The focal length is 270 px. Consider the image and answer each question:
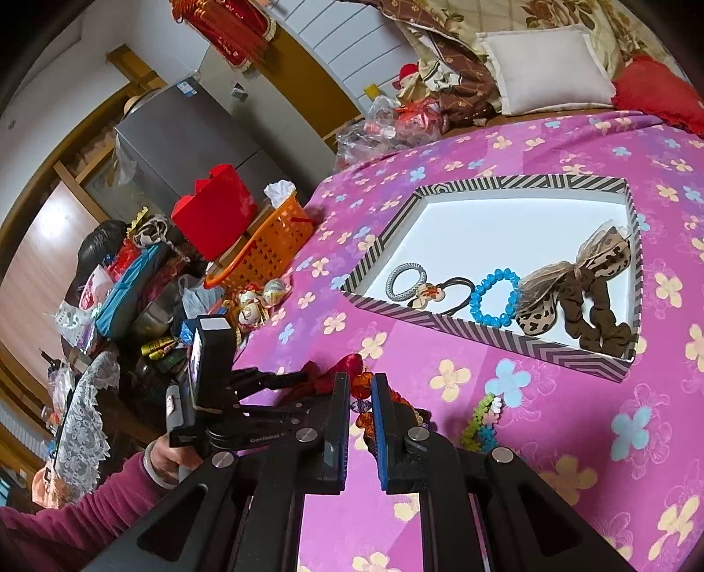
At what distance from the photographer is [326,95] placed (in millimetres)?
1037

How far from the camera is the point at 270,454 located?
0.220ft

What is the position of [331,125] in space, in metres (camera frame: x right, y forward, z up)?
(-0.120, 1.203, 1.005)

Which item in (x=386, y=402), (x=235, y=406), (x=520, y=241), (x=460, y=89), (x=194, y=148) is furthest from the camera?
(x=194, y=148)

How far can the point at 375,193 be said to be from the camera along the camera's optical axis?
604 millimetres

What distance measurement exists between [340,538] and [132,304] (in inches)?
50.11

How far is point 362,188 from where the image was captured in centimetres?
67.6

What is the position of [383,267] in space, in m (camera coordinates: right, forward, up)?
(0.042, 0.384, 0.065)

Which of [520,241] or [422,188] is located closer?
[520,241]

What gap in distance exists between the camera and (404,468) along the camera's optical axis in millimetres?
68

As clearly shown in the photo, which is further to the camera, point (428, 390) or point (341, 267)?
point (341, 267)

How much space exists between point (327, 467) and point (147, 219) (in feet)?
4.674

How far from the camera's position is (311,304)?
0.456 meters

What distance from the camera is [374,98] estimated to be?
918mm

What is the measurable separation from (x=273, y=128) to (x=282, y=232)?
129.7 cm

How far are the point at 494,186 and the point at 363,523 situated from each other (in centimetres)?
41.6

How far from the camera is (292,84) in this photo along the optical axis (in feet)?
3.369

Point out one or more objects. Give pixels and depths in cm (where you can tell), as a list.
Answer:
- grey hair tie [407, 282]
- brown scrunchie [599, 317]
- multicoloured bead bracelet [482, 418]
- leopard bow [572, 273]: 16.7 cm
- blue bead bracelet [493, 299]
- white cushion [546, 66]
